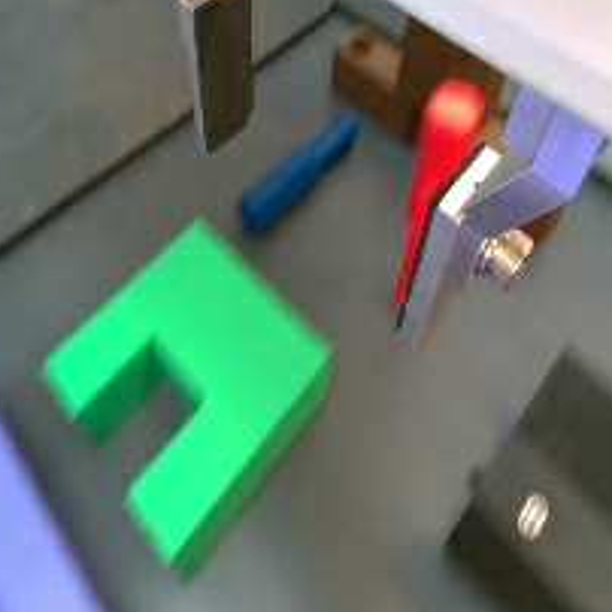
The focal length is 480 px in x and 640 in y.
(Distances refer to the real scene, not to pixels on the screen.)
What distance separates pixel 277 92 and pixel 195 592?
0.281 m

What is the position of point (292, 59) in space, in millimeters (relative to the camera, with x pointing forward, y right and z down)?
(398, -12, -156)

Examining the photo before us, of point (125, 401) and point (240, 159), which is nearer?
point (125, 401)

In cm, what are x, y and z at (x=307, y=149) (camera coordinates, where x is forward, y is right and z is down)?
(31.3, 0.1, -7.7)

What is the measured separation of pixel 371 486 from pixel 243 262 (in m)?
0.128

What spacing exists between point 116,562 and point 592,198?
337mm

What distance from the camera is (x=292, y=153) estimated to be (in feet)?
1.027

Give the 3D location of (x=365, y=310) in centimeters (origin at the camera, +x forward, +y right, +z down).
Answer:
(28.1, 3.4, 0.2)

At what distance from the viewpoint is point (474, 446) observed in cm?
24.4

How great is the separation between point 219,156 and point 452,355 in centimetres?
19.0

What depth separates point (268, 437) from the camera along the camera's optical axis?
0.698ft

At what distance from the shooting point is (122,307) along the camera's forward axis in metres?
0.238

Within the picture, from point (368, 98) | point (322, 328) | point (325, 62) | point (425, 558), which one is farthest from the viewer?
point (325, 62)

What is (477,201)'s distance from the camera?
10.7cm

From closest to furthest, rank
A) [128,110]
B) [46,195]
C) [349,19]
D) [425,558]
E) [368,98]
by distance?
[425,558]
[46,195]
[128,110]
[368,98]
[349,19]

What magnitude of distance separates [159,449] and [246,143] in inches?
7.24

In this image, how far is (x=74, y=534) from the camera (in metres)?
0.214

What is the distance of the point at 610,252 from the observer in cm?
30.9

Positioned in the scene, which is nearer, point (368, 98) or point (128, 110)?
point (128, 110)

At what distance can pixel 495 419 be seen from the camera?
0.252 metres

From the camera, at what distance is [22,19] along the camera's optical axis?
0.285 m

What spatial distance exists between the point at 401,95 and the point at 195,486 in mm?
240

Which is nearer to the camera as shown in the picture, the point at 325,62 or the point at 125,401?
the point at 125,401
